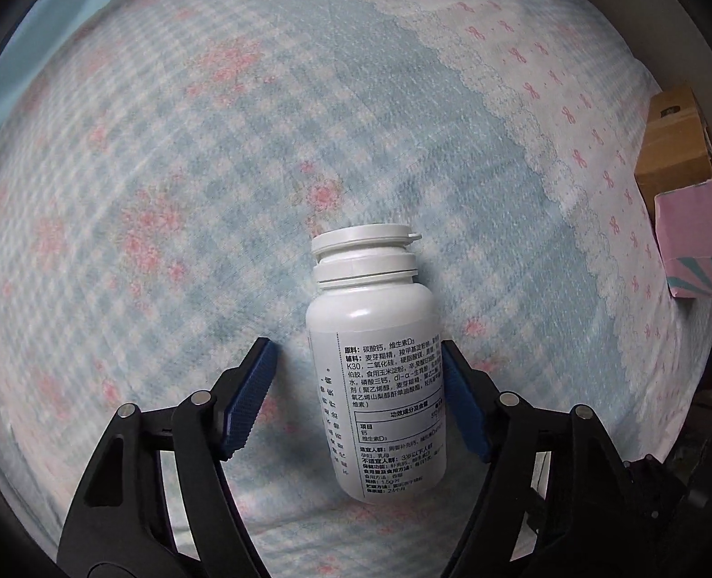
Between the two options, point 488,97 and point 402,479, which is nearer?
point 402,479

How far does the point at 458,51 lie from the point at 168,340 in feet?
0.804

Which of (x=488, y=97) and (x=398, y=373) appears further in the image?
(x=488, y=97)

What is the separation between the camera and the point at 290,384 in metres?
0.121

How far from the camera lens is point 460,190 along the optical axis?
13.0 cm

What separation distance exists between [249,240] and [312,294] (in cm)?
3.7

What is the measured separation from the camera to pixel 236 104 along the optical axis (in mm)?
114

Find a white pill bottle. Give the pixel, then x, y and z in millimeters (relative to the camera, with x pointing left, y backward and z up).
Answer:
(375,357), at (-6, -85, -21)

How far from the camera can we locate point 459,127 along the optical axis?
129 mm

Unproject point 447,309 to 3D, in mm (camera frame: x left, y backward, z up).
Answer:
(-44, -130, -10)

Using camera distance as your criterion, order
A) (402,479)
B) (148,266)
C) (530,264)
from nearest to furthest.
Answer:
1. (402,479)
2. (148,266)
3. (530,264)

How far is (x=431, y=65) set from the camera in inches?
4.97

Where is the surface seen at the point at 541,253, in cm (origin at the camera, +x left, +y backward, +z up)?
(-10.8, -13.6, 1.9)

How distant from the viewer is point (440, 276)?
12.9 cm

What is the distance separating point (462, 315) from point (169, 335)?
144 millimetres

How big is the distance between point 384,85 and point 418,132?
3.5 centimetres

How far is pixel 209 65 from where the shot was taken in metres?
0.110

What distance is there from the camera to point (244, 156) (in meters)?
0.116
